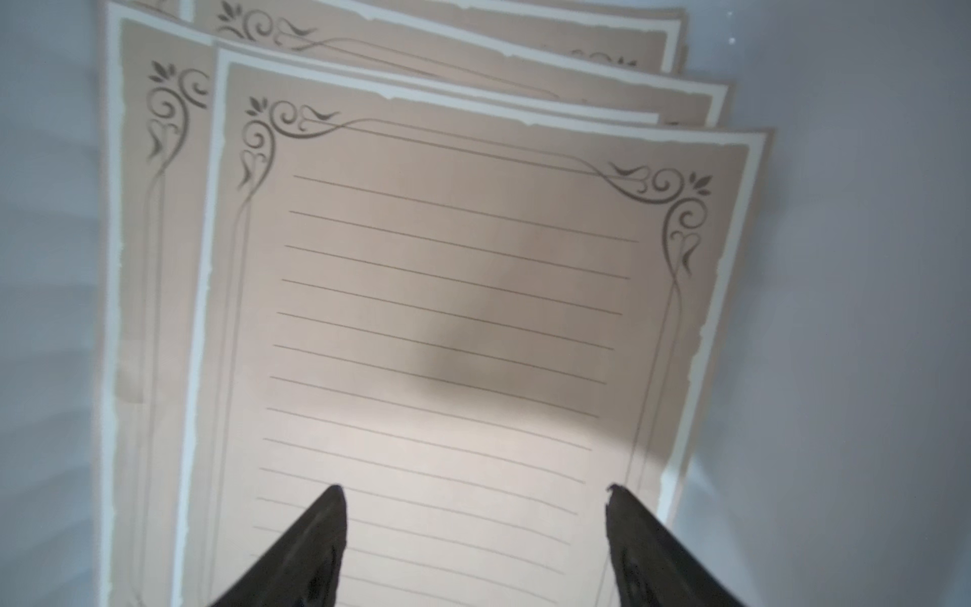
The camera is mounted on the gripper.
Input: Tell me the sideways distance I'd have to cover to line up with the sheet seen at 460,304. (in mm)
Output: left 6
Input: The sheet seen at 460,304 — how far ahead of the fingertips along the approach axis, in mm?
Output: 51
Input: Need the vertical delta between the gripper's pointing axis and the sheet seen at 460,304 in tool coordinates. (in mm)
Output: up 31
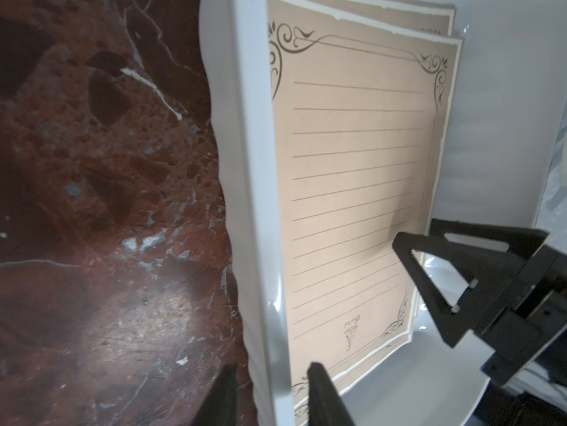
Input: Tell me the sideways distance I'd have to cover to line up with the sheet seen at 363,75. (in mm)
Output: right 56
Input: The sheet seen at 363,75 — how far ahead of the fingertips along the approach axis, in mm?
Output: 125
Input: Need the vertical delta between the gripper's pointing axis and the sheet seen at 363,75 in tool coordinates. (in mm)
Output: up 92
